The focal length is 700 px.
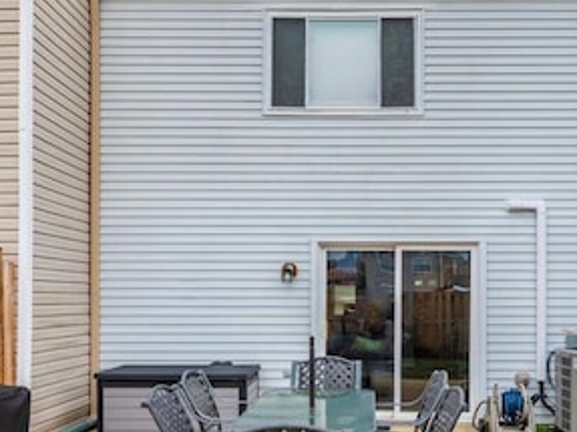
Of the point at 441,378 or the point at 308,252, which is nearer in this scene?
the point at 441,378

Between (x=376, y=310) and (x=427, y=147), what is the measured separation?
180 centimetres

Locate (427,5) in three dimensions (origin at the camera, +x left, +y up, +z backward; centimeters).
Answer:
(-148, 225, -728)

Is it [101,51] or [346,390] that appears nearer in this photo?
[346,390]

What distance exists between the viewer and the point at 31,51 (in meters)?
6.49

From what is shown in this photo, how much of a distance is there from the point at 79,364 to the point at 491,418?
164 inches

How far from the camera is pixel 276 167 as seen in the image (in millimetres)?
7454

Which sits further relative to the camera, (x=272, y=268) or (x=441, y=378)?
(x=272, y=268)

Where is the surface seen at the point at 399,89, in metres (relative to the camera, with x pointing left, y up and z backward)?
(-1.19, 1.35, -7.35)

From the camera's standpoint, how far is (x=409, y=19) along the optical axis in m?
7.33

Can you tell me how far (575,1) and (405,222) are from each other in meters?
2.96

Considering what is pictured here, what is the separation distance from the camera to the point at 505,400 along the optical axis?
21.4 feet

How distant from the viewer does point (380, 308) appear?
7.31 meters

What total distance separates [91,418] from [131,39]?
4039 mm

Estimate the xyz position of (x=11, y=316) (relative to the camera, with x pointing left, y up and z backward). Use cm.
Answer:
(237, -86, -634)

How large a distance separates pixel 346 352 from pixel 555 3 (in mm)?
4316

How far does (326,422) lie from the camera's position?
4.25 meters

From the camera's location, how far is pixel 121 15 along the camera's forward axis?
7.69 m

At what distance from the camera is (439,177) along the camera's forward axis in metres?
7.27

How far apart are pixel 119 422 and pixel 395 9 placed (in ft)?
16.3

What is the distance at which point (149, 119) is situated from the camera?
762 centimetres
